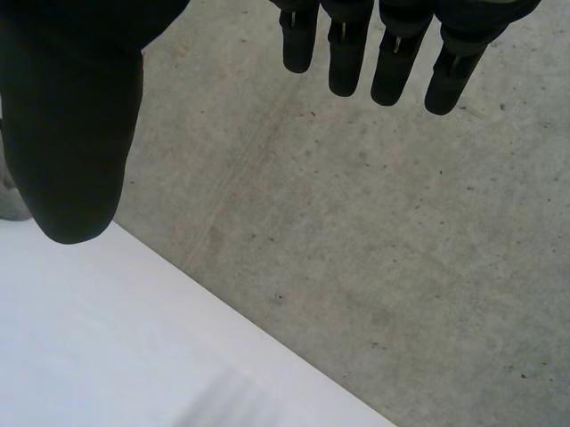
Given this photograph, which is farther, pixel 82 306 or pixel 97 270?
pixel 97 270

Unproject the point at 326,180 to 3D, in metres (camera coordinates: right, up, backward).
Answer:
(0.087, 0.060, -0.690)

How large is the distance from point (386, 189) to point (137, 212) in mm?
541

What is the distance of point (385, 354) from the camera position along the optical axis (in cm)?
66.3

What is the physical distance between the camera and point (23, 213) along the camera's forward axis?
62.4 cm

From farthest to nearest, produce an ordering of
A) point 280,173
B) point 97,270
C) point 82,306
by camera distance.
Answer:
point 280,173 > point 97,270 > point 82,306

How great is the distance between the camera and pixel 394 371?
65.9cm

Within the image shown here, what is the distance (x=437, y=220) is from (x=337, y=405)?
374 millimetres

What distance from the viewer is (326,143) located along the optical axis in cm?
69.0

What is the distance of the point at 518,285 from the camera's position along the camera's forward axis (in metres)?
0.608

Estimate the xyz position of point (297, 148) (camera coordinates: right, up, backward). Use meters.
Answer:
(0.030, 0.125, -0.704)

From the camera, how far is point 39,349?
0.378 m

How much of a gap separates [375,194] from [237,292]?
1.130 ft

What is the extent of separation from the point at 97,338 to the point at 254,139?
0.457 metres

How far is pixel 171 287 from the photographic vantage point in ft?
2.188

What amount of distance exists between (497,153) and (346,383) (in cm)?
51.3

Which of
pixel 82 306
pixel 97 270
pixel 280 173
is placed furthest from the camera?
pixel 280 173

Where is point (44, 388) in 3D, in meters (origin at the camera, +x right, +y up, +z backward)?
(-0.233, -0.175, -0.340)

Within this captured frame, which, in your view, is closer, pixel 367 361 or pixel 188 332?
pixel 188 332

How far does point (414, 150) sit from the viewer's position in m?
0.650

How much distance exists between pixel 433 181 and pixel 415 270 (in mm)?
169

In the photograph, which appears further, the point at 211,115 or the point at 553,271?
the point at 211,115

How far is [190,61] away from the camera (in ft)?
2.497
